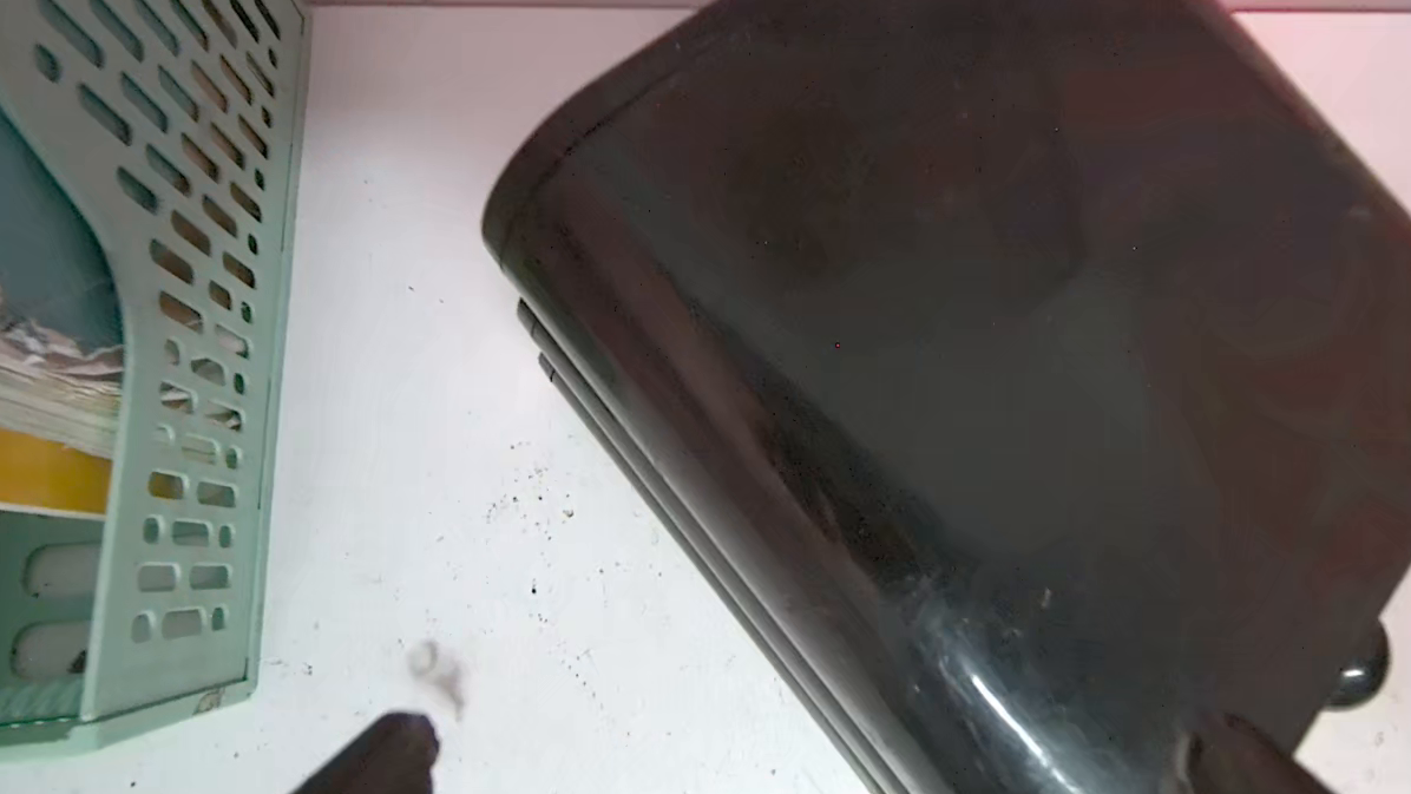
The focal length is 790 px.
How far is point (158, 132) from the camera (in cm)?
22.9
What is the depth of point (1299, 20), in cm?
47.6
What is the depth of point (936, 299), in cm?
16.9
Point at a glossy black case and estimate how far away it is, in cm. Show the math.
Location: (1018, 347)
Opposite edges: (704, 9), (1319, 705)
Span in the image = √((1319 − 704)² + (705 − 9)²) = 929 px
Real span ≈ 18.8 cm
Depth = focal length × real span ÷ span in the image = 790 × 18.8 ÷ 929 = 16.0 cm
